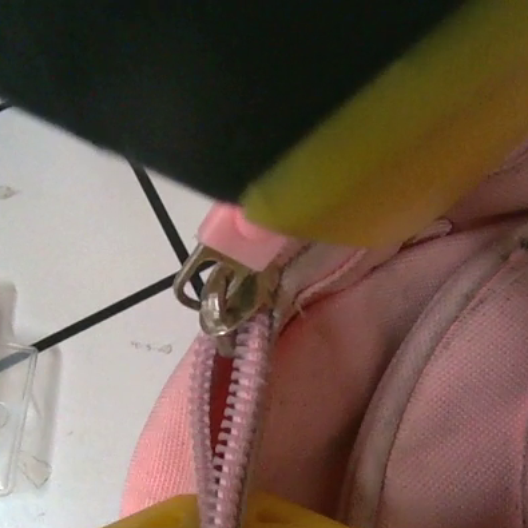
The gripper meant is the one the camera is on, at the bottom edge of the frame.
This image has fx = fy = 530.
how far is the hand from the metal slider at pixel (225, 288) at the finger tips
4.5 cm
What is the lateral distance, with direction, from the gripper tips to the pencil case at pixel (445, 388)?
Right: 4.1 cm
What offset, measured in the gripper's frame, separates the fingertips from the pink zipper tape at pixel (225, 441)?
Right: 0.1 cm, then up: 2.4 cm, then back: 0.8 cm
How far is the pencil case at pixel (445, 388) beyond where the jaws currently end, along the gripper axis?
1.1 cm
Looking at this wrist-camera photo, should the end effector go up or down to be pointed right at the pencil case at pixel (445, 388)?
Up
